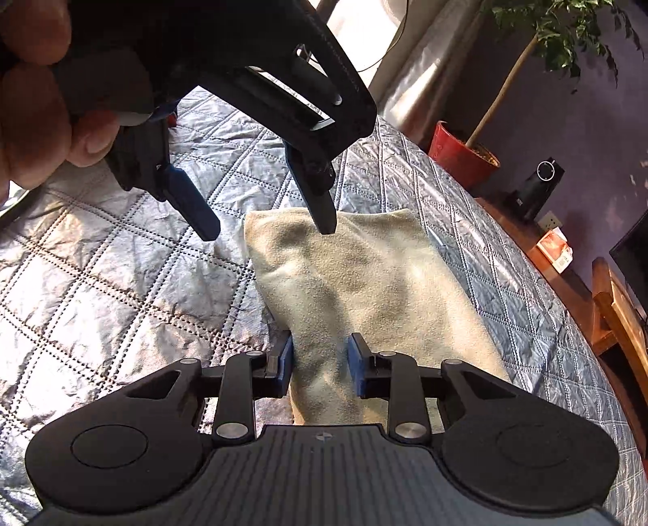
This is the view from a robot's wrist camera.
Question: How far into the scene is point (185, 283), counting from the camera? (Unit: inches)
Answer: 6.6 in.

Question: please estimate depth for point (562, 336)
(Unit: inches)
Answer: 11.3 in.

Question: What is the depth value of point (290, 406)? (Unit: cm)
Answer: 13.5 cm.

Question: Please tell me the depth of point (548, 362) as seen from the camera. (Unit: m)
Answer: 0.244 m.

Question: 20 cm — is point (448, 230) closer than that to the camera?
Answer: Nope.

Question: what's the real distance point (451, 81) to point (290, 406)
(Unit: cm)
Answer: 110.0 cm.

